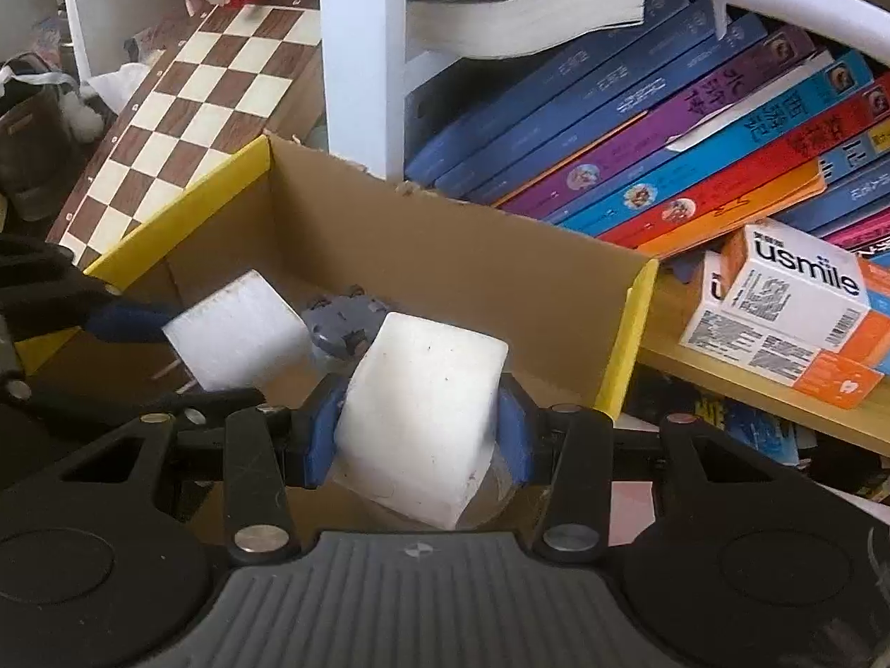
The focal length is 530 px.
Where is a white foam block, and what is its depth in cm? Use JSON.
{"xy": [415, 438], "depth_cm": 12.0}
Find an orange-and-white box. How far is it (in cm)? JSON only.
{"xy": [716, 332], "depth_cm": 27.2}
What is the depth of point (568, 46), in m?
0.285
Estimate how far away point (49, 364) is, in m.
0.200
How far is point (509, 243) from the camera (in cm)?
26.6
